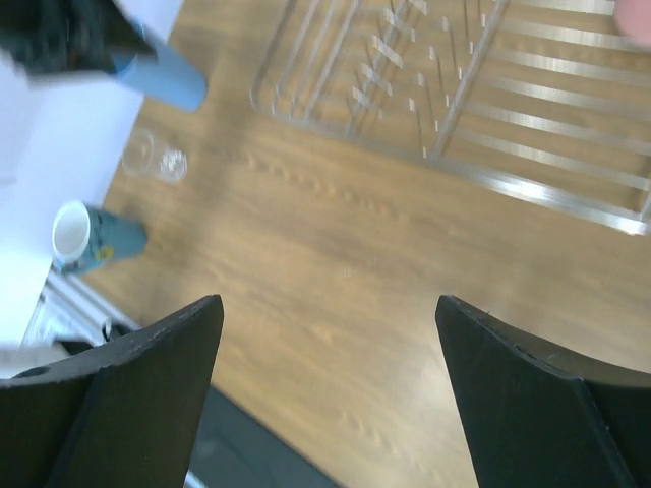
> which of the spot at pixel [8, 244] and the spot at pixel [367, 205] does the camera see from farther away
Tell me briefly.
Probably the spot at pixel [8, 244].
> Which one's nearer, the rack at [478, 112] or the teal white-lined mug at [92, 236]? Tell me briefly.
Going with the rack.
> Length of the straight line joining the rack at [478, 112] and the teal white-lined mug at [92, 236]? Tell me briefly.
Roughly 50.7 centimeters.
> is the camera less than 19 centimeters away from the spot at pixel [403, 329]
No.
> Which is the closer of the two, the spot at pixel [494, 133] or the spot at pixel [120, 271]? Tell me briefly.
That would be the spot at pixel [494, 133].
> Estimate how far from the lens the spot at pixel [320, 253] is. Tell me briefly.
I'd estimate 49.1 centimeters.
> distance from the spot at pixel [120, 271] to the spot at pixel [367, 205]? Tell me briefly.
Somewhere around 43.0 centimeters.
